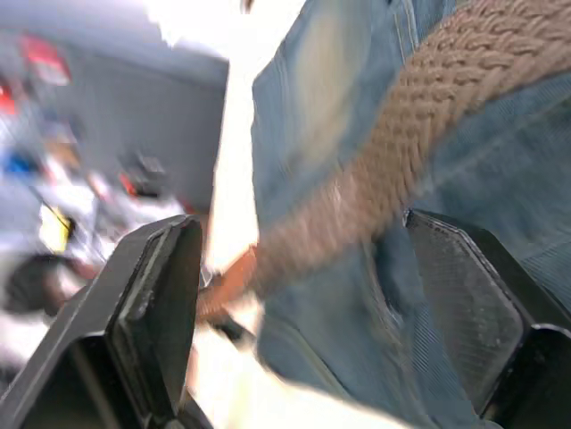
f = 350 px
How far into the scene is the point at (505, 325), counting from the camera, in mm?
61 millimeters.
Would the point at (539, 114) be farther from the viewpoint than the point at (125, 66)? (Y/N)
N.
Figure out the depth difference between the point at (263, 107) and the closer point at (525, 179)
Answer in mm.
354 millimeters.
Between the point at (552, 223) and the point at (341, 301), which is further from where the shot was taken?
The point at (341, 301).
